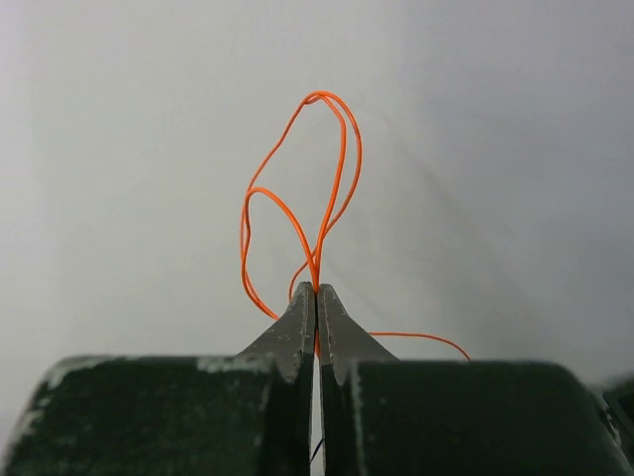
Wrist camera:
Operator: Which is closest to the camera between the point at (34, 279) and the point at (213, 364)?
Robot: point at (213, 364)
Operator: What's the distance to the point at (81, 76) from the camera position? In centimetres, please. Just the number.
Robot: 31.7
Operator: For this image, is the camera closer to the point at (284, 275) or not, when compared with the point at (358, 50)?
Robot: no
